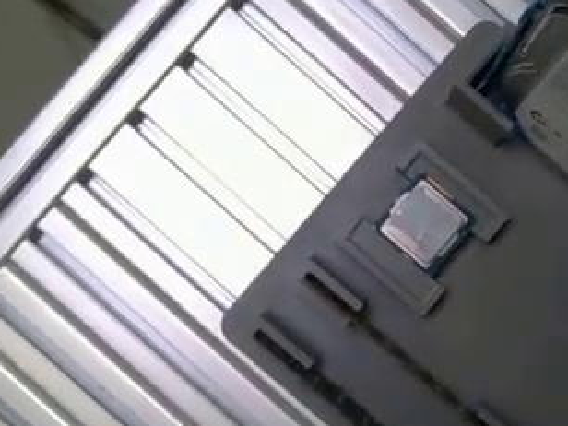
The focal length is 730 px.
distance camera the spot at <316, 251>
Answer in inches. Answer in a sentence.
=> The distance between the lens and the spot at <316, 251> is 14.2 in.
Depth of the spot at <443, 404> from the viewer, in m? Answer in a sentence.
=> From the viewpoint of this photo, the spot at <443, 404> is 0.347 m away.
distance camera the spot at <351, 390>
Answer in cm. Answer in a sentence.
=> The estimated depth of the spot at <351, 390> from the camera is 35.4 cm.
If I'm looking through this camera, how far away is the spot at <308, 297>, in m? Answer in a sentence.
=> In camera coordinates, the spot at <308, 297> has a depth of 0.348 m.
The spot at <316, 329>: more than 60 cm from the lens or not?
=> Nope
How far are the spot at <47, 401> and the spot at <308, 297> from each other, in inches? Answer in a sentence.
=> The direct distance between the spot at <47, 401> and the spot at <308, 297> works out to 5.8 in.
